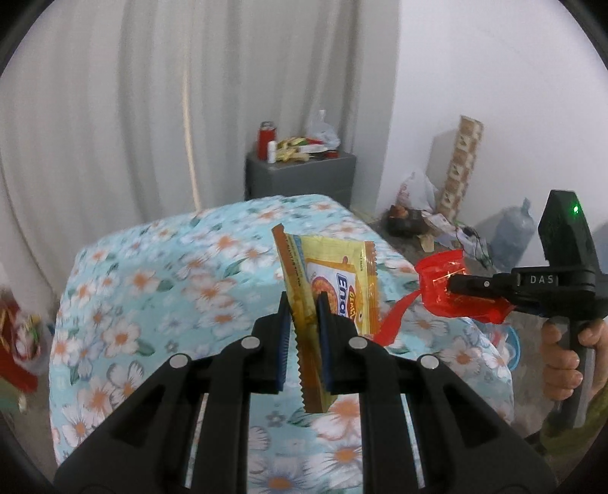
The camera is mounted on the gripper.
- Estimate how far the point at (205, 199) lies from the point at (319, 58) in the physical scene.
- Estimated: 103.2 centimeters.
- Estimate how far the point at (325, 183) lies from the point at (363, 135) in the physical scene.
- Estimated: 44.1 centimeters.
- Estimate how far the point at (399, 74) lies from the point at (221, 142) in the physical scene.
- Estimated: 99.9 centimeters.
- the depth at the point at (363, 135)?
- Looks like 129.6 centimeters.
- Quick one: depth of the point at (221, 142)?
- Close to 96.9 centimeters.
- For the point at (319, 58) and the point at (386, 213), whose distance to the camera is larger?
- I think the point at (386, 213).
